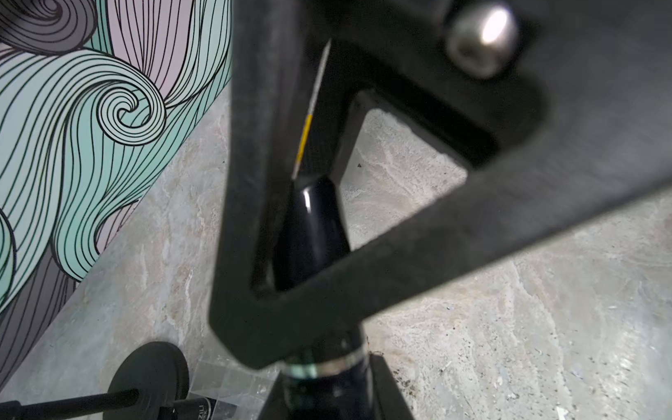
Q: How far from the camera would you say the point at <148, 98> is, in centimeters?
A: 49.4
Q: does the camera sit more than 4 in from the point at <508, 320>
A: Yes
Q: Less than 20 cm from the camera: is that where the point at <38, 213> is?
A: No
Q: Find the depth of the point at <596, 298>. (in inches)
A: 9.5
